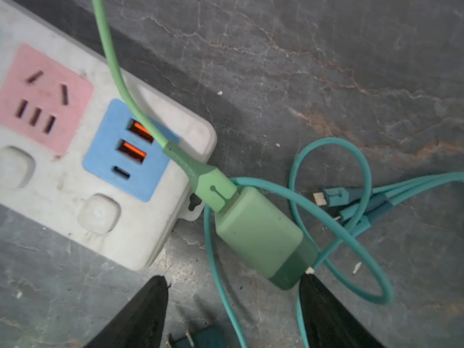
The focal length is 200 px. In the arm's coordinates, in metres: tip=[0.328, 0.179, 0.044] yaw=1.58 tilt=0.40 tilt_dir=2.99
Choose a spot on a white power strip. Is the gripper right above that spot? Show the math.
White power strip: pixel (41, 183)
Going straight down, the gripper lands at: (226, 250)
Offset right in the image ≈ -0.085 m
Offset up in the image ≈ 0.047 m
Image right, in the arm's axes = (cos(yaw), sin(yaw)) = (cos(1.58), sin(1.58)) = (-0.009, 1.000)
Image up, in the arm's axes = (-sin(yaw), cos(yaw)) = (-1.000, -0.009)
Move = offset right · image right + offset up · image up = -0.085 · (-0.009, 1.000) + 0.047 · (-1.000, -0.009) = (-0.046, -0.085) m
New position = tip + move = (0.328, 0.179) + (-0.046, -0.085) = (0.282, 0.094) m
Distance to move = √((-0.046)² + (-0.085)²) = 0.097 m
Lined up (within 0.02 m)? 0.097 ≥ 0.02, so no
